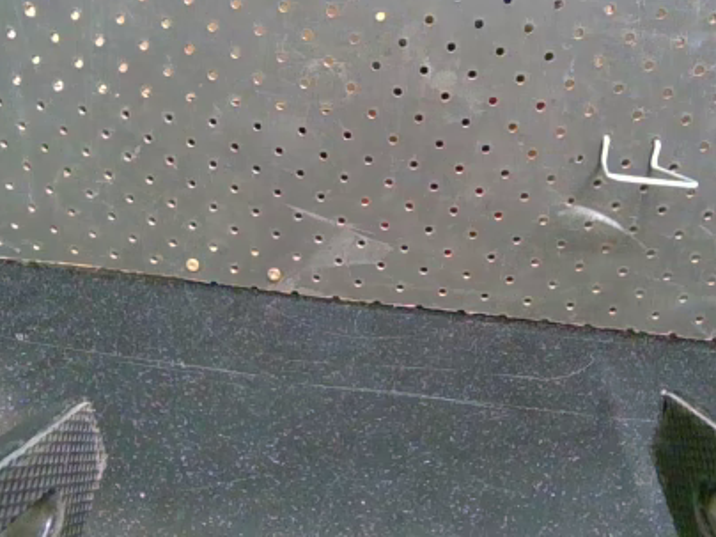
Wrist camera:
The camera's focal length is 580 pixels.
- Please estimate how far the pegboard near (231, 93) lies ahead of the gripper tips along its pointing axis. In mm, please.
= 248
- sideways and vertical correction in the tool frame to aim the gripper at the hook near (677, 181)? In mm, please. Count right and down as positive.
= [157, 47]
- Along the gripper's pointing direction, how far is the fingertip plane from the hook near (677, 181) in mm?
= 229
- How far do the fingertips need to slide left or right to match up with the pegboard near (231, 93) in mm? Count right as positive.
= -92
